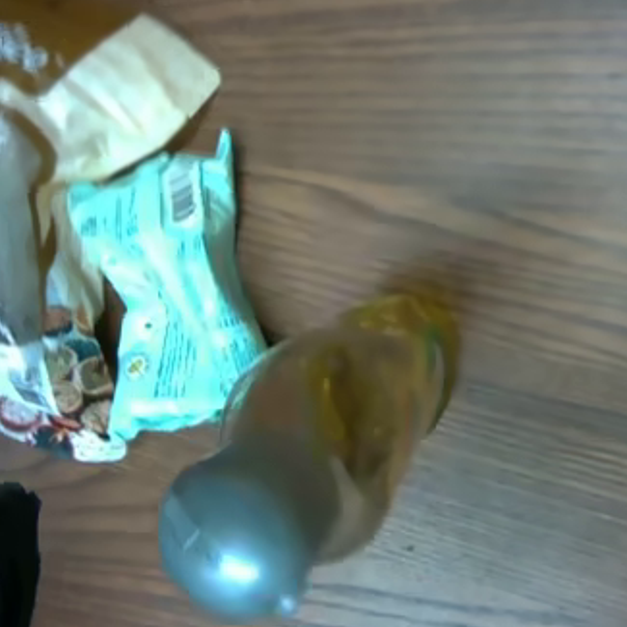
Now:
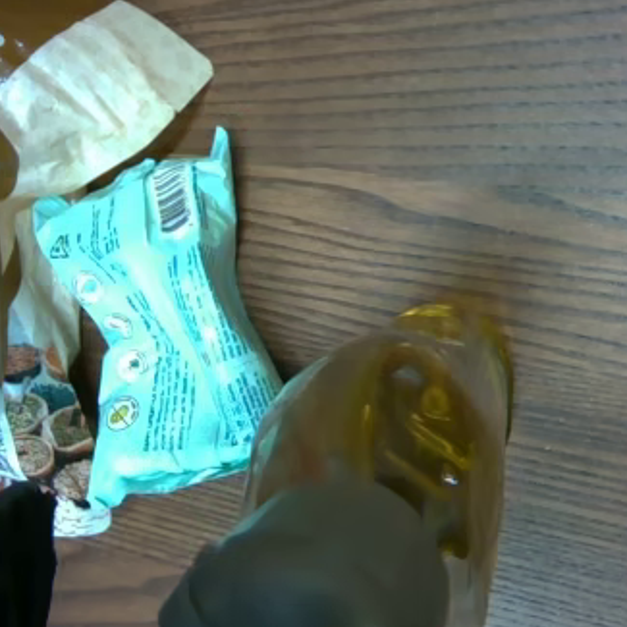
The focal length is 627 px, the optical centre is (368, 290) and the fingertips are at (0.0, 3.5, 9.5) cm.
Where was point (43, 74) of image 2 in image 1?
[77, 86]
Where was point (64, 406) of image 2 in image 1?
[90, 356]
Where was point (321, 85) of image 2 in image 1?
[311, 99]
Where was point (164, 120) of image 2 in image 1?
[177, 124]
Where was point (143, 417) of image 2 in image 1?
[154, 370]
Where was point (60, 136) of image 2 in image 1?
[91, 135]
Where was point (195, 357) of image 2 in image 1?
[197, 325]
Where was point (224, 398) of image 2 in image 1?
[219, 358]
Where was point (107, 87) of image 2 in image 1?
[129, 96]
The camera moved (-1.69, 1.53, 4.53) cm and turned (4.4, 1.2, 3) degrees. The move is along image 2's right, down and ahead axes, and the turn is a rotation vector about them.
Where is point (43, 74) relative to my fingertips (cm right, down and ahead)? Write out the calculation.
Same point in image 1: (77, 86)
Lens distortion: small
Corrected for the turn = (77, 86) rotated by (-4.4, -1.2, -3) degrees = (58, 152)
Parallax in y = 152 - 74 = 78 px
Pixels from centre = 152 - 290 = -138 px
Depth = (focal length · move down - pixels from centre · move ahead) / parallax = (627 · 1.53 - (-138) · 4.53) / 78 = (959.31 - (-625.14)) / 78 = 1584.45 / 78 = 20.3 cm
Right of the camera = (x - centre x) · depth / focal length = (43 - 368) · 20.3 / 627 = -10.5 cm
Down from the camera = (y - centre y) · depth / focal length = (74 - 290) · 20.3 / 627 = -7.0 cm
From the fingertips = (right, down, depth) - fingertips = (-10.5, -7.0, 20.3) - (0.0, 3.5, 9.5) = (-10.5, -10.5, 10.8) cm
Between the fingers? no
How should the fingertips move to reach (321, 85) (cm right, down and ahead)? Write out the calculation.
Same point in image 1: (311, 99)
Lens distortion: small
Corrected for the turn = (311, 99) rotated by (-4.4, -1.2, -3) degrees = (290, 154)
Parallax in y = 154 - 85 = 69 px
Pixels from centre = 154 - 290 = -136 px
Depth = (focal length · move down - pixels from centre · move ahead) / parallax = (627 · 1.53 - (-136) · 4.53) / 69 = (959.31 - (-616.08)) / 69 = 1575.39 / 69 = 22.8 cm
Right of the camera = (x - centre x) · depth / focal length = (321 - 368) · 22.8 / 627 = -1.7 cm
Down from the camera = (y - centre y) · depth / focal length = (85 - 290) · 22.8 / 627 = -7.5 cm
From the fingertips = (right, down, depth) - fingertips = (-1.7, -7.5, 22.8) - (0.0, 3.5, 9.5) = (-1.7, -11.0, 13.3) cm
Between the fingers? no
